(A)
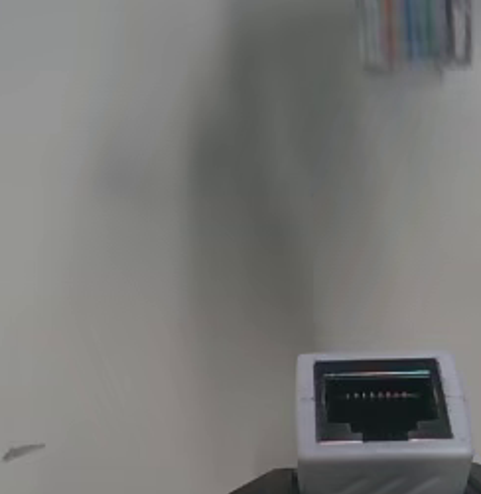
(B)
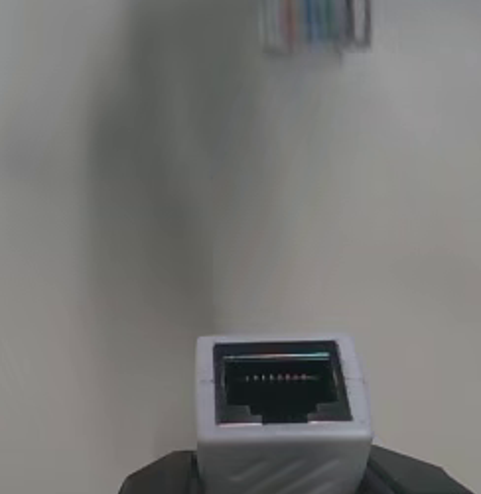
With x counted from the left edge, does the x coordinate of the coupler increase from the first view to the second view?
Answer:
no
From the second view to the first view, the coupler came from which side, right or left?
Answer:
left
